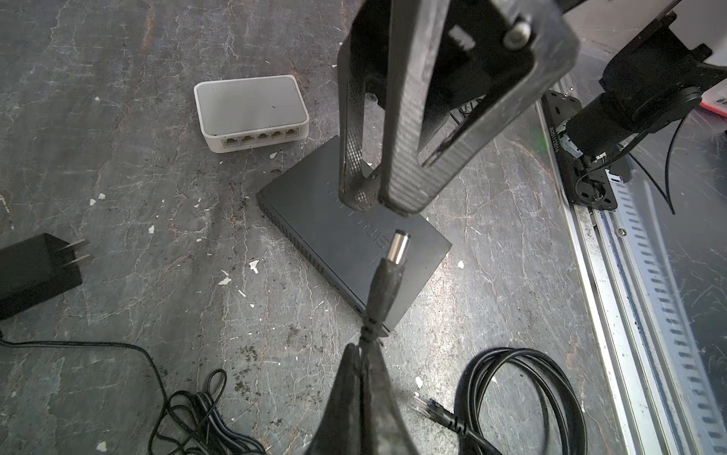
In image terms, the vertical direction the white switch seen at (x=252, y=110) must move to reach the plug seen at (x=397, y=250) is down.
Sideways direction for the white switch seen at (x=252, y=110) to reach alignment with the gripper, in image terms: right.
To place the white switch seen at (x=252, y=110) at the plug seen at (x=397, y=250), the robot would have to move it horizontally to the right in the image.
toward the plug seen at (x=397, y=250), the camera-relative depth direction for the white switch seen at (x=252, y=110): closer
